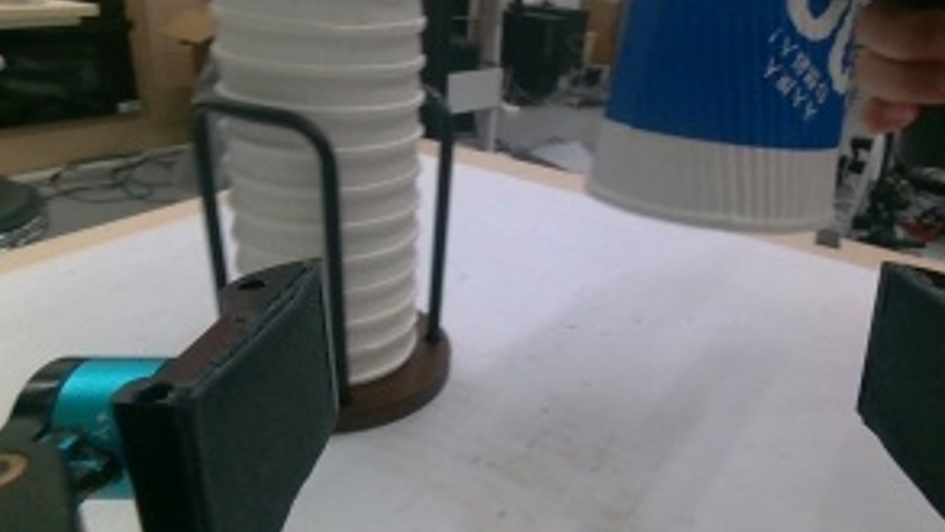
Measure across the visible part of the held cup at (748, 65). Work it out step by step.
True size ≈ 6.2 cm
Opposite edges: (620, 52), (845, 76)
Size in the image = √((845 − 620)² + (76 − 52)²) = 226 px
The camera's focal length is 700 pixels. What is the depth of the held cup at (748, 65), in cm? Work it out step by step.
Distance = focal length × true size / size in the image = 700 × 6.2 / 226 = 19.2 cm
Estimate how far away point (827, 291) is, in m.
0.475
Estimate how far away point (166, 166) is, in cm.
253.8
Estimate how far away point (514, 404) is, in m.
0.320
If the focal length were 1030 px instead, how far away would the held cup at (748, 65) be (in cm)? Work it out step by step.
Distance = focal length × true size / size in the image = 1030 × 6.2 / 226 = 28.3 cm
